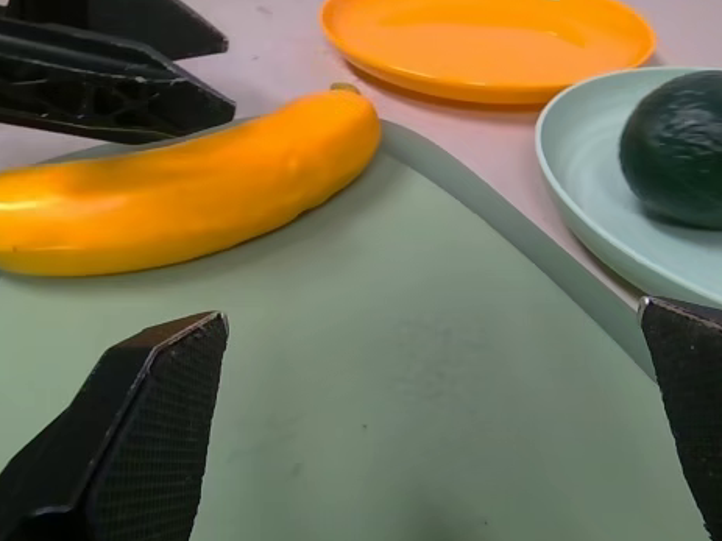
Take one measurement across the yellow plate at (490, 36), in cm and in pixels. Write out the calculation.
Physical size ~ 18.9 cm
Opposite edges: (322, 24), (652, 49)
Size in the image = sqrt((652 - 322)**2 + (49 - 24)**2) = 331 px
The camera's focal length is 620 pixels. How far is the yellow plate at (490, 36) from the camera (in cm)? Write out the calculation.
Depth = focal length * physical size / size in the image = 620 * 18.9 / 331 = 35.4 cm
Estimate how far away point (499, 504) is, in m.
0.151
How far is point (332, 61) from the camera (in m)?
0.353
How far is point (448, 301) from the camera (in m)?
0.204
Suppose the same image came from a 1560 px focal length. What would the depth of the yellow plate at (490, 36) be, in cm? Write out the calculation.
Depth = focal length * physical size / size in the image = 1560 * 18.9 / 331 = 89.1 cm
